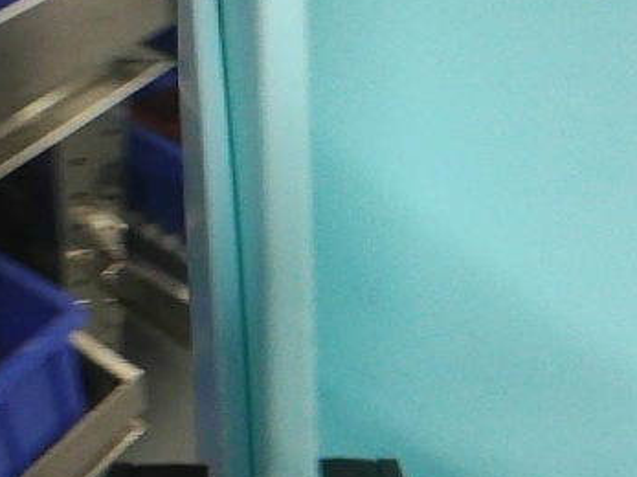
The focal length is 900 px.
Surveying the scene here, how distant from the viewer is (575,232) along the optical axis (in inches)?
7.43

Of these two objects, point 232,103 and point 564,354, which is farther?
point 564,354

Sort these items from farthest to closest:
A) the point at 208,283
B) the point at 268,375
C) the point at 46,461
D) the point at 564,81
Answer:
the point at 46,461 > the point at 564,81 > the point at 208,283 > the point at 268,375

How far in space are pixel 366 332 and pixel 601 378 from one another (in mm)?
50

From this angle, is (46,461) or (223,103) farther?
(46,461)

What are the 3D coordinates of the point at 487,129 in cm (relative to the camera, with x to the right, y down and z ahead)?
(3.2, -2.1, 18.1)

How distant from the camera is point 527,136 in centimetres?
18.3

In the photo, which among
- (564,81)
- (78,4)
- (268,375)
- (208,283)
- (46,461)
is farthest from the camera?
(46,461)

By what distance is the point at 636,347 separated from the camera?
195mm

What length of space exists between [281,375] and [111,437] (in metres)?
0.86

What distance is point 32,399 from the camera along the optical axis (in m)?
0.81

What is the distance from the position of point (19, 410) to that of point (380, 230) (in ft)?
2.29

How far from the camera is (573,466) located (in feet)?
0.65

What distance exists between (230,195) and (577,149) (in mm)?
102

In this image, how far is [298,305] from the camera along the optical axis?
0.284ft

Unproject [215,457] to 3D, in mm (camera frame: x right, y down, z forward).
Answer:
(-12, 25, 101)

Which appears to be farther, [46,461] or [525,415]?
[46,461]

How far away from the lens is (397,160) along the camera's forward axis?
18.0 cm

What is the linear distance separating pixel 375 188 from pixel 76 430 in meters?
0.75

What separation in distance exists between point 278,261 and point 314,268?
0.309 ft

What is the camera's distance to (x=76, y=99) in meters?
0.61

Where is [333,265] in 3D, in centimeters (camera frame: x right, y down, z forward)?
(0.3, 0.5, 18.4)

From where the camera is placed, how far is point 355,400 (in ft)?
0.62
